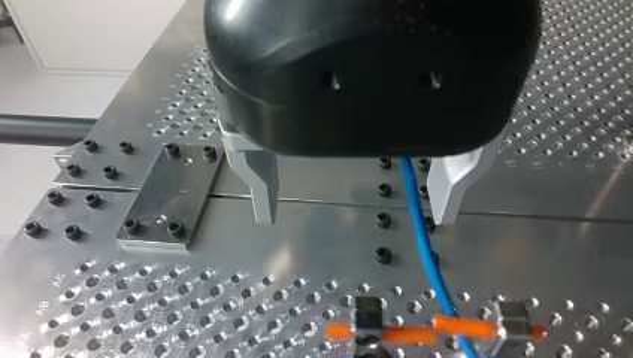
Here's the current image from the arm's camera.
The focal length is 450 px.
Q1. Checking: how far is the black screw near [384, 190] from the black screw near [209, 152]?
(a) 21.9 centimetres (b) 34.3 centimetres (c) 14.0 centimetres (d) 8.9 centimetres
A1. c

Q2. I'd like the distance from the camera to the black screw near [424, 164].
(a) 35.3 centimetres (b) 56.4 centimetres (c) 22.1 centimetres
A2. a

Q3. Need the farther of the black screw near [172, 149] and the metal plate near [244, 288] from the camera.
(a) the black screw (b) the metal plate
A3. a

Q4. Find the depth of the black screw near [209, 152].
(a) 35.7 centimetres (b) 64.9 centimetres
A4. a

